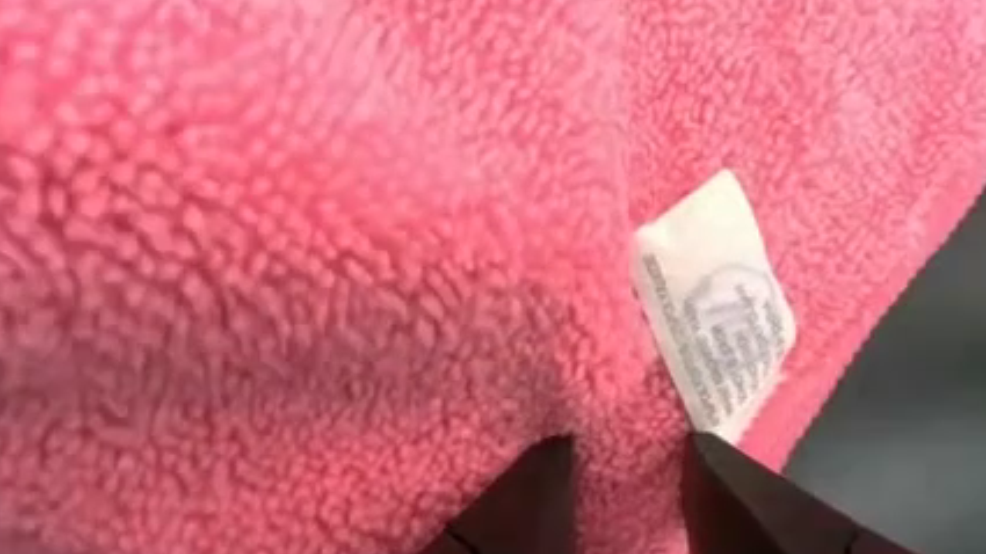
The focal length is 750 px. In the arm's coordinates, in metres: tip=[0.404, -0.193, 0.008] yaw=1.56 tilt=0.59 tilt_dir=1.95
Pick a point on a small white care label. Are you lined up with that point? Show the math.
Small white care label: at (715, 302)
Going straight down, the gripper lands at: (630, 471)
Gap right in the image ≈ 0.014 m
Gap up in the image ≈ 0.024 m
Image right, in the arm's axes = (cos(yaw), sin(yaw)) = (cos(1.56), sin(1.56)) = (0.011, 1.000)
Image up, in the arm's axes = (-sin(yaw), cos(yaw)) = (-1.000, 0.011)
Move = gap right × image right + gap up × image up = 0.014 × (0.011, 1.000) + 0.024 × (-1.000, 0.011) = (-0.024, 0.014) m
Goal = tip + move = (0.404, -0.193) + (-0.024, 0.014) = (0.380, -0.179) m
Distance to move = √((-0.024)² + 0.014²) = 0.028 m
Lined up (within 0.02 m)? 0.028 ≥ 0.02, so no
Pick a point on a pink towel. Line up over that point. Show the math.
Pink towel: at (254, 265)
Going straight down, the gripper lands at: (630, 471)
Gap right in the image ≈ -0.050 m
Gap up in the image ≈ 0.031 m
Image right, in the arm's axes = (cos(yaw), sin(yaw)) = (cos(1.56), sin(1.56)) = (0.011, 1.000)
Image up, in the arm's axes = (-sin(yaw), cos(yaw)) = (-1.000, 0.011)
Move = gap right × image right + gap up × image up = -0.050 × (0.011, 1.000) + 0.031 × (-1.000, 0.011) = (-0.032, -0.050) m
Goal = tip + move = (0.404, -0.193) + (-0.032, -0.050) = (0.372, -0.243) m
Distance to move = √((-0.032)² + (-0.050)²) = 0.059 m
Already lined up (within 0.02 m)? 0.059 ≥ 0.02, so no
